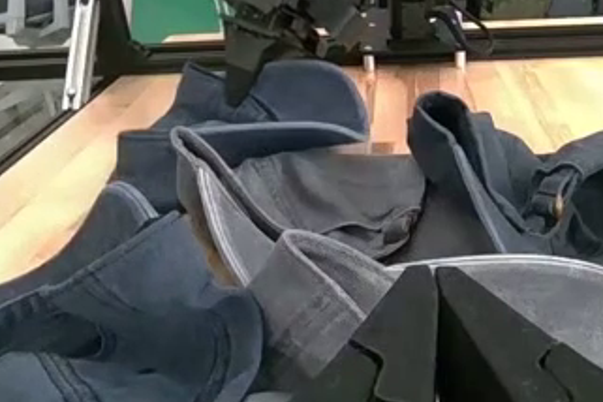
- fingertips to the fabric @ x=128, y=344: 22.3 cm
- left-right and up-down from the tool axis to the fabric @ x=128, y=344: 12.9 cm to the left, 11.4 cm down
